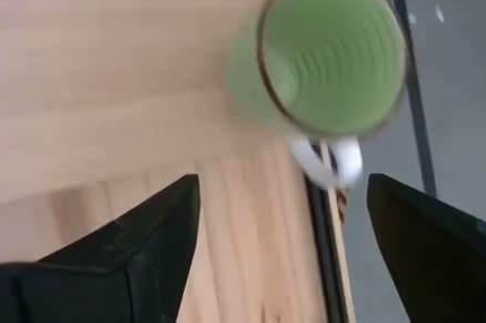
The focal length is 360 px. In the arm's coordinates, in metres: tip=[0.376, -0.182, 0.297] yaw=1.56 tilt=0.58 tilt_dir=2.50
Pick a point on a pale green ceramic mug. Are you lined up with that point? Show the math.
Pale green ceramic mug: at (335, 36)
Where the gripper would land: (190, 170)
Offset right in the picture ≈ 0.067 m
Offset up in the picture ≈ 0.080 m
Picture right, in the arm's axes = (cos(yaw), sin(yaw)) = (cos(1.56), sin(1.56)) = (0.011, 1.000)
Picture up, in the arm's axes = (-sin(yaw), cos(yaw)) = (-1.000, 0.011)
Move = offset right × picture right + offset up × picture up = 0.067 × (0.011, 1.000) + 0.080 × (-1.000, 0.011) = (-0.079, 0.068) m
Target = tip + move = (0.376, -0.182) + (-0.079, 0.068) = (0.297, -0.114) m
Length of the move = √((-0.079)² + 0.068²) = 0.104 m
Lined up (within 0.02 m)? 0.104 ≥ 0.02, so no
